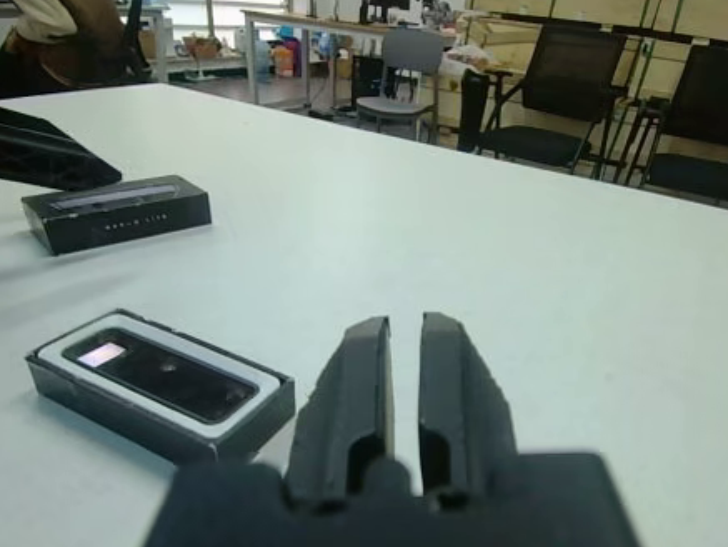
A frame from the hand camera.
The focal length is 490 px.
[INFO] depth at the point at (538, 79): 2.6 metres
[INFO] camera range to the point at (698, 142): 2.3 metres
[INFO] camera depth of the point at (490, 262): 0.4 metres
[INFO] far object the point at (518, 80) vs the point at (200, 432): the point at (518, 80)
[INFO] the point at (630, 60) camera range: 2.5 metres
